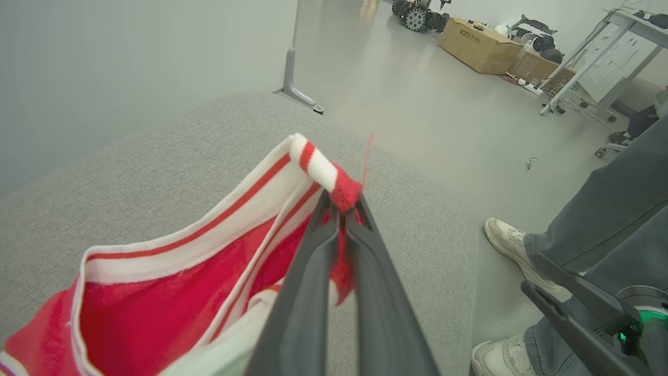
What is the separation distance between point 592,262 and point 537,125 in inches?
56.73

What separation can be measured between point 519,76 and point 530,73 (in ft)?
0.26

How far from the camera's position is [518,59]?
2.07m

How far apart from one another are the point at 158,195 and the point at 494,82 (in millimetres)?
2474

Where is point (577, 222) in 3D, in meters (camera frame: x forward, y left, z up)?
(0.560, -0.561, -0.093)

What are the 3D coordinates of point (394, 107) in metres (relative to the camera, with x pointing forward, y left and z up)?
(1.340, -0.327, 0.387)

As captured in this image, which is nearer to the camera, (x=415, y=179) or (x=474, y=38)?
(x=415, y=179)

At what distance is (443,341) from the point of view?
244mm

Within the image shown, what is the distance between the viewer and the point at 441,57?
7.053 feet

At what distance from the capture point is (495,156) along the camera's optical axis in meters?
1.24

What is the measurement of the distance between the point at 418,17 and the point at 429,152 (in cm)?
200.8

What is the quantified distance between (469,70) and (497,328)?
2109mm

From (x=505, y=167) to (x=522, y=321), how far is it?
744mm

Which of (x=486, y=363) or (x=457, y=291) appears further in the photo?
(x=486, y=363)

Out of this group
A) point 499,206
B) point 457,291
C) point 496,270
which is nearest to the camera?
point 457,291

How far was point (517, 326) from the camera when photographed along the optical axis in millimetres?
647

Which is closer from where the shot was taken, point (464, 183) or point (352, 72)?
point (464, 183)

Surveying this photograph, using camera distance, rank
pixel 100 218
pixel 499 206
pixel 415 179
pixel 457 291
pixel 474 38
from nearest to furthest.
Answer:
1. pixel 100 218
2. pixel 457 291
3. pixel 415 179
4. pixel 499 206
5. pixel 474 38

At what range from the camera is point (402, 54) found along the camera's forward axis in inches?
77.64

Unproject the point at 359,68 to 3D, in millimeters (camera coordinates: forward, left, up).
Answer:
(1583, -170, 702)

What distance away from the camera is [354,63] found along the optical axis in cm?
161.9

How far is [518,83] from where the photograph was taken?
2110 mm

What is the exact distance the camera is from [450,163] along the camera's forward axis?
1104 millimetres
